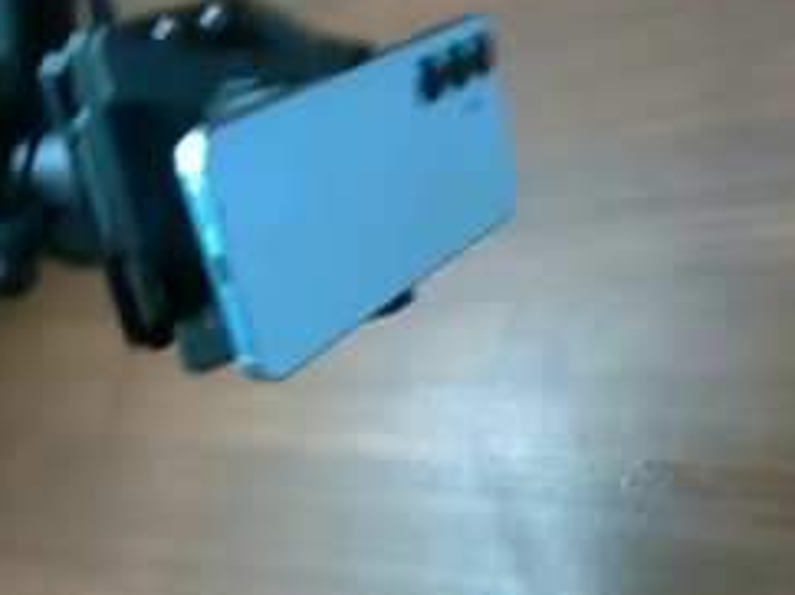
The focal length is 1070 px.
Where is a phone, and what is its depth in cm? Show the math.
Location: (349, 182)
Endpoints: (320, 84), (405, 294)
Size in pixels = √((405 - 320)² + (294 - 84)²) = 227 px
True size ≈ 6.7 cm
Depth = focal length × true size / size in pixels = 1070 × 6.7 / 227 = 31.6 cm
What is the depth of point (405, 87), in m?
0.33
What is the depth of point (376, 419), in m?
0.66
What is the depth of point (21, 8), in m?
0.38
